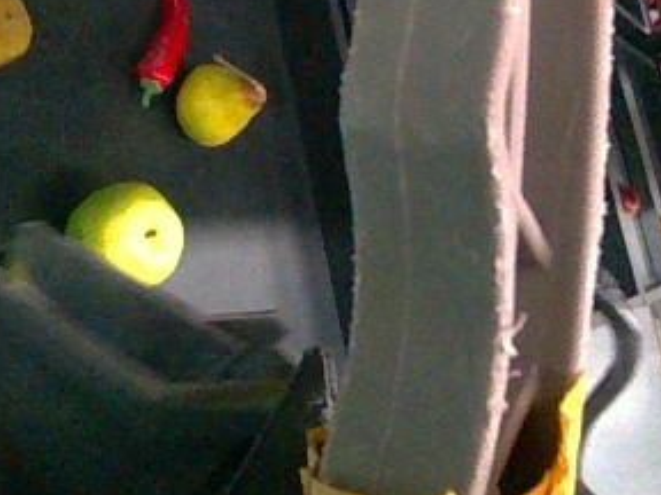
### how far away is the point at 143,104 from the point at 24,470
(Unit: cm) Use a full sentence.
The distance from the point at 24,470 to the point at 143,104 is 67.8 cm.

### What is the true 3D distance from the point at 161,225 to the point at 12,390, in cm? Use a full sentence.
The vector from the point at 161,225 to the point at 12,390 has a length of 55.1 cm.

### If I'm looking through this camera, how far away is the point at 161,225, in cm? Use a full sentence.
In this image, the depth of the point at 161,225 is roughly 66.3 cm.

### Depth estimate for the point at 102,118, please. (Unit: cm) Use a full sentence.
Measured from the camera, the point at 102,118 is 71.7 cm away.

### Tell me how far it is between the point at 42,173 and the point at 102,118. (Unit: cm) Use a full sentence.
The vector from the point at 42,173 to the point at 102,118 has a length of 8.5 cm.

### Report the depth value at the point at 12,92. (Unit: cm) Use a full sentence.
The z-distance from the camera to the point at 12,92 is 64.1 cm.

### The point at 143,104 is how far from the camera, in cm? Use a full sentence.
The estimated depth of the point at 143,104 from the camera is 76.7 cm.

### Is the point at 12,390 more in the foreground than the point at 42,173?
Yes.

